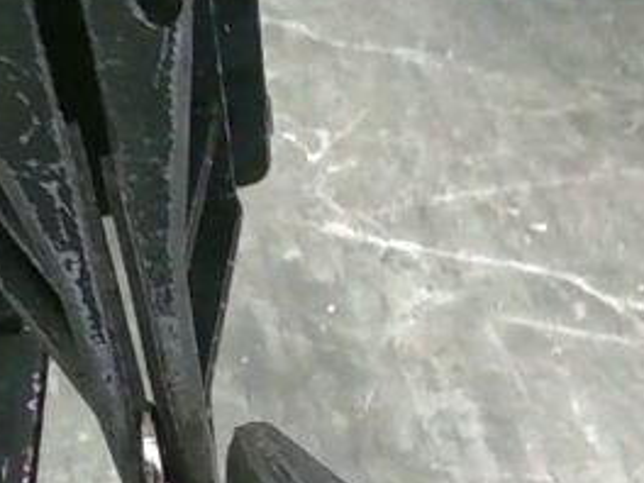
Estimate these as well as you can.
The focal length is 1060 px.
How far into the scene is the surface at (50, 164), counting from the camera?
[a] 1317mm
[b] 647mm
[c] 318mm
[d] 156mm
d
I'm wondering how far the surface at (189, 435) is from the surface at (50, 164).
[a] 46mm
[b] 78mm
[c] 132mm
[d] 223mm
a
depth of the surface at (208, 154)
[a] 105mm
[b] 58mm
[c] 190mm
c
